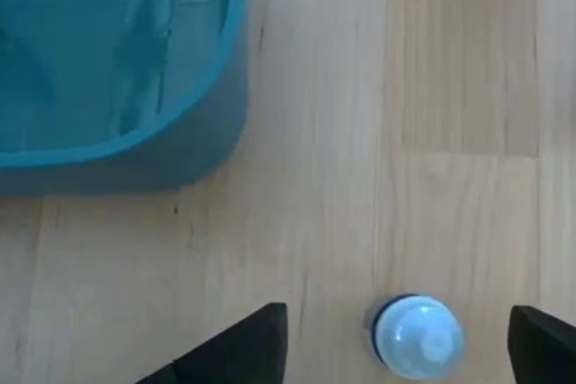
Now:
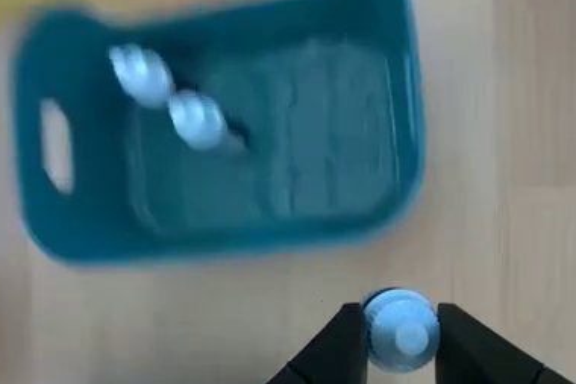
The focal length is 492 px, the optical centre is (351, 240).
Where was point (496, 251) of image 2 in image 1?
[374, 241]
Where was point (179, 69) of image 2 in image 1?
out of view
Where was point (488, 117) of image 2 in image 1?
[374, 46]
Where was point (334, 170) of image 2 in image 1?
[129, 97]
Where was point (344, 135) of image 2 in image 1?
[152, 46]
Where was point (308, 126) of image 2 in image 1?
[95, 27]
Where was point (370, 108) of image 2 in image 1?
[198, 11]
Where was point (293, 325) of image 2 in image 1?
[27, 350]
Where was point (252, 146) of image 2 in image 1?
out of view
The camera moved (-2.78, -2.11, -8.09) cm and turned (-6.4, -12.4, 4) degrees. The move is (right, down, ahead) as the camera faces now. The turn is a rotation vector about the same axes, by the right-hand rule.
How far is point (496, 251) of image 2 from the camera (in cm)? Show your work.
Match in image 1: (374, 241)
Lens distortion: small
With the camera's turn undone = (374, 241) rotated by (6.4, 12.4, -4) degrees = (482, 179)
Shift in y = 179 - 251 = -72 px
Pixels from centre = 179 - 240 = -61 px
Depth = (focal length × move down - pixels from centre × move ahead) / shift = (492 × (-2.11) - (-61) × (-8.09)) / (-72) = (-1038.12 - 493.49) / (-72) = -1531.61 / (-72) = 21.3 cm
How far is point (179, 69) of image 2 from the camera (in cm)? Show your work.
Match in image 1: out of view, so can't triangulate
Depth by eye ≈ 23.0 cm
